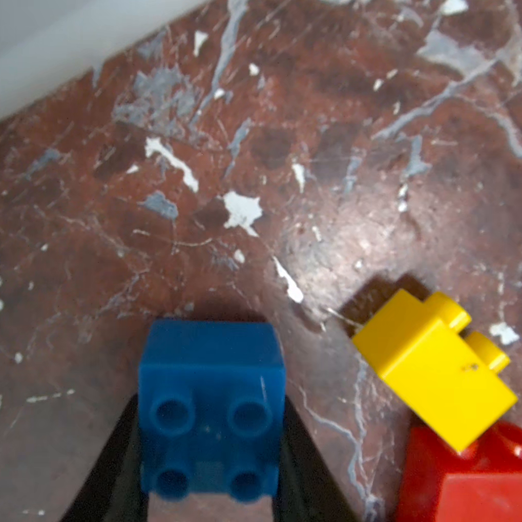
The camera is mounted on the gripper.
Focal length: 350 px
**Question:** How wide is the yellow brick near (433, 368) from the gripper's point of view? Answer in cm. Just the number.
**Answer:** 1.9

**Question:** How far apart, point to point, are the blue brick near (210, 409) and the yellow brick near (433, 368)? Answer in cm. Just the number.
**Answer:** 5.3

